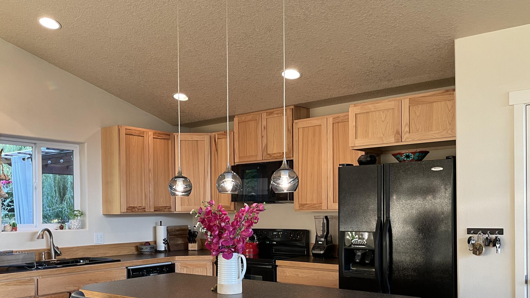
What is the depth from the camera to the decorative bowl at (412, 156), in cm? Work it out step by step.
Opposite edges: (391, 154), (429, 152)
Physical size parallel to the image plane ~ 30.5 cm
Apparent size = sqrt((429 - 391)**2 + (154 - 152)**2) = 38 px
Focal length ~ 510 px
Distance = focal length * physical size / apparent size = 510 * 30.5 / 38 = 409.3 cm
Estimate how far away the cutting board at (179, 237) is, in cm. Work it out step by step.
Opposite edges: (177, 225), (177, 250)
Physical size parallel to the image plane ~ 30.3 cm
Apparent size = 250 - 225 = 25 px
Distance = focal length * physical size / apparent size = 510 * 30.3 / 25 = 618.1 cm
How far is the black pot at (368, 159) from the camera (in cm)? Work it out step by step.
Opposite edges: (357, 159), (377, 158)
Physical size parallel to the image plane ~ 16.8 cm
Apparent size = sqrt((377 - 357)**2 + (159 - 158)**2) = 20 px
Distance = focal length * physical size / apparent size = 510 * 16.8 / 20 = 428.4 cm
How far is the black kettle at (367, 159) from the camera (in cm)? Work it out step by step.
Opposite edges: (357, 159), (378, 158)
Physical size parallel to the image plane ~ 17.7 cm
Apparent size = sqrt((378 - 357)**2 + (159 - 158)**2) = 21 px
Distance = focal length * physical size / apparent size = 510 * 17.7 / 21 = 429.9 cm
